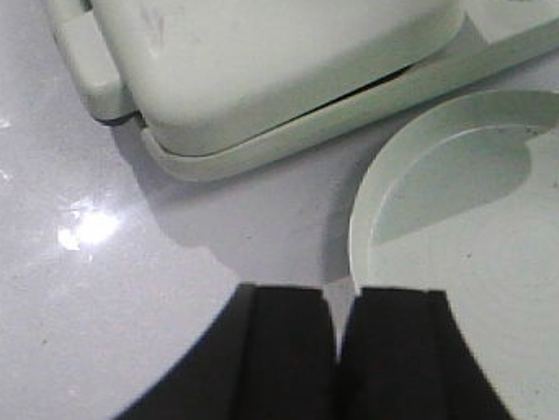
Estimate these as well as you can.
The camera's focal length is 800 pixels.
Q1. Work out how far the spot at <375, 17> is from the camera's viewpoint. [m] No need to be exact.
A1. The distance between the lens and the spot at <375, 17> is 0.36m.

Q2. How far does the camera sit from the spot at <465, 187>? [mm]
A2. Relative to the camera, the spot at <465, 187> sits at a depth of 418mm.

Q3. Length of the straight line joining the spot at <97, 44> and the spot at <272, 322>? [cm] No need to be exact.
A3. The segment joining the spot at <97, 44> and the spot at <272, 322> has a length of 31cm.

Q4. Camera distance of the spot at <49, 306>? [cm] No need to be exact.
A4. The distance between the lens and the spot at <49, 306> is 42cm.

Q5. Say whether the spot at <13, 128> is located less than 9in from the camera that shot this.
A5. Nope.

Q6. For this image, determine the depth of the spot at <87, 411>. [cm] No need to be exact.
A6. Seen from the camera, the spot at <87, 411> lies at a depth of 39cm.

